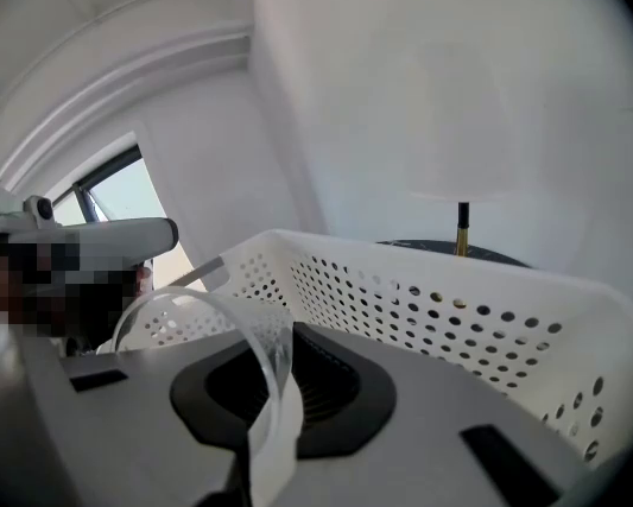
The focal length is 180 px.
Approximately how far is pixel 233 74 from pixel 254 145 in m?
0.648

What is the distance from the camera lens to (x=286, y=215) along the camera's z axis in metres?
1.535

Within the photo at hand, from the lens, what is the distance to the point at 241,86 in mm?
991

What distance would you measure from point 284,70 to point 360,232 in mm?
916

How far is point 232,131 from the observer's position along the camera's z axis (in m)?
1.105

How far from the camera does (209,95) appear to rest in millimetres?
923

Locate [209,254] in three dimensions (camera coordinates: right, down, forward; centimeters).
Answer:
(-89.7, 2.3, 135.7)

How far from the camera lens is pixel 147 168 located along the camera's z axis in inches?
35.99

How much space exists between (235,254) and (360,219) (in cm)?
66.7

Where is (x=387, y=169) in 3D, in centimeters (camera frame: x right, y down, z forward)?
(23.6, -26.6, 53.2)

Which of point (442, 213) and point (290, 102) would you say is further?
point (290, 102)

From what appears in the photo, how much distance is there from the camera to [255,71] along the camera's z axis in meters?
0.857

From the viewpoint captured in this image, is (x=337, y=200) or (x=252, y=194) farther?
(x=252, y=194)

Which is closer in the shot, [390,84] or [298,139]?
[390,84]

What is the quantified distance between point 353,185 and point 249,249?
0.614 m

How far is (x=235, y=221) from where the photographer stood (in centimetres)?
136.1

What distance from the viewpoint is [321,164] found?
856 millimetres

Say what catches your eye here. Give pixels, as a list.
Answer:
- clear cup (271, 416)
- white basket (445, 306)
